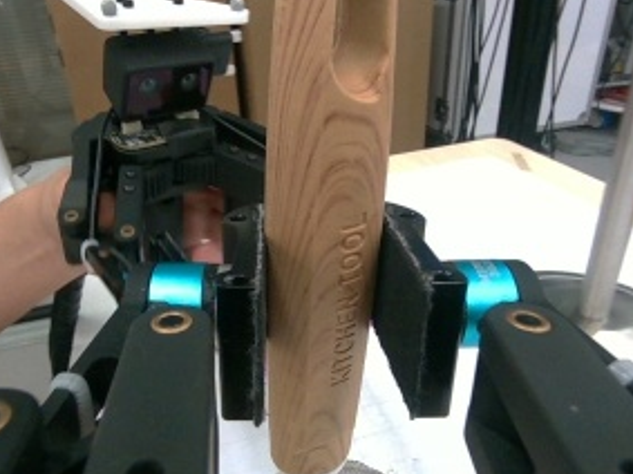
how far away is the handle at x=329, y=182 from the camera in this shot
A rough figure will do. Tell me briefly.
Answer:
About 0.08 metres.
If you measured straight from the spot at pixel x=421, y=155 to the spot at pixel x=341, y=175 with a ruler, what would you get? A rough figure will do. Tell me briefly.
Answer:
Somewhere around 0.66 metres.
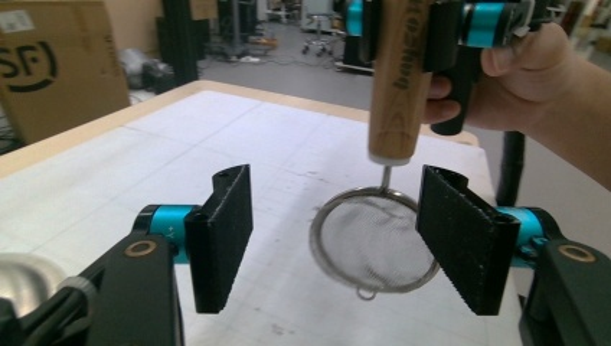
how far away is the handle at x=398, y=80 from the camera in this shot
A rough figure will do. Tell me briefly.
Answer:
About 0.12 metres.
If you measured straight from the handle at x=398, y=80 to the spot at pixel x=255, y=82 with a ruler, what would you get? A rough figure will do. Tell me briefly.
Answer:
Somewhere around 2.80 metres.
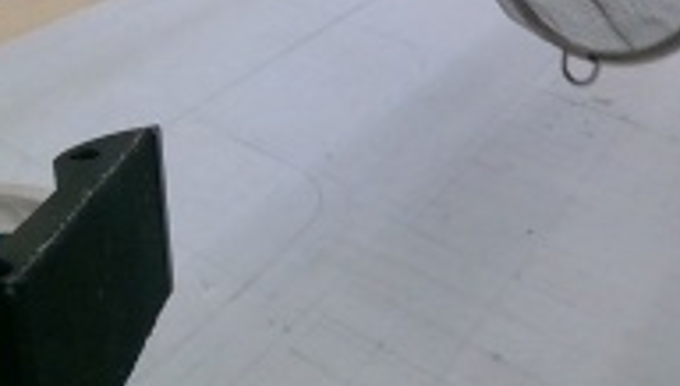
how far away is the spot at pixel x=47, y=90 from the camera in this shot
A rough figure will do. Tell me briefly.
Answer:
About 0.40 metres.
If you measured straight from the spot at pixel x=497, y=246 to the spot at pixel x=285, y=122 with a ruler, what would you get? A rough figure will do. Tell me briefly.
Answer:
Somewhere around 0.13 metres.
